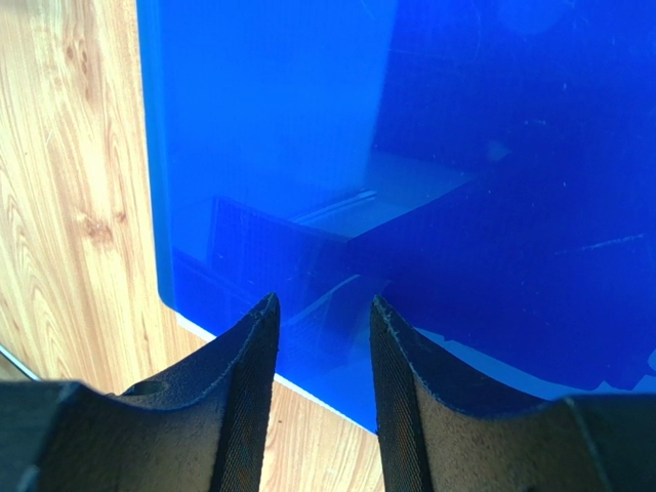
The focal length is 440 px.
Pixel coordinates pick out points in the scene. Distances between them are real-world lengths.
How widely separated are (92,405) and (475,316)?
4.67 inches

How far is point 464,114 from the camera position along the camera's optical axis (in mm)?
114

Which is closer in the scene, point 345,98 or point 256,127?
point 345,98

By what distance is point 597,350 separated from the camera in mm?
118

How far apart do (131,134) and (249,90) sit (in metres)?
0.078

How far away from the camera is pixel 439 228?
0.131 metres

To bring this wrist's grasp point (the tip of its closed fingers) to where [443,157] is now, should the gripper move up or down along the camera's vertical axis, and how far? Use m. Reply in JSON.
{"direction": "up", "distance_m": 0.044}

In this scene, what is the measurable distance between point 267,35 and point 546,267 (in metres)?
0.108

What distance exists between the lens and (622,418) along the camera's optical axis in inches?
1.26

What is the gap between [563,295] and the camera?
118 mm

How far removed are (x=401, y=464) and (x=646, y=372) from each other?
0.075m

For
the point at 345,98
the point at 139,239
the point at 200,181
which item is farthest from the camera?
the point at 139,239

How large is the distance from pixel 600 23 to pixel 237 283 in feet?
0.504

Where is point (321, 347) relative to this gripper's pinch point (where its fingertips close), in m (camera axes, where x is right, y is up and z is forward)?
(-0.002, -0.021, 0.030)

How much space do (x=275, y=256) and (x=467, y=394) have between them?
11.3 centimetres

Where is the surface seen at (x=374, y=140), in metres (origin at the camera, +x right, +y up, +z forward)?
(0.014, 0.031, 0.131)

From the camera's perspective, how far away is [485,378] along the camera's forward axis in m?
0.081

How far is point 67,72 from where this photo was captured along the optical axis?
208 millimetres

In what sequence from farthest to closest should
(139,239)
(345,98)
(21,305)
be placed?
(21,305), (139,239), (345,98)

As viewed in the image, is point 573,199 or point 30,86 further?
point 30,86

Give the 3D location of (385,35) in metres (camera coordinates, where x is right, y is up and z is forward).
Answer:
(0.016, 0.056, 0.119)

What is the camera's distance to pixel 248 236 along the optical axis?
17.8 cm

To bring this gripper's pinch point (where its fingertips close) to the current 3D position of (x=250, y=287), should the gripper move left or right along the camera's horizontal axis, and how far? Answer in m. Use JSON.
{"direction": "left", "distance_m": 0.032}

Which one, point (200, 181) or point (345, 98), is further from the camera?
point (200, 181)

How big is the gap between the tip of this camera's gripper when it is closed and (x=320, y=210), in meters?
0.032

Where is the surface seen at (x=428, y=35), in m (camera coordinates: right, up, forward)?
(0.026, 0.054, 0.112)

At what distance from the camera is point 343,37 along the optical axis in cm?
12.6
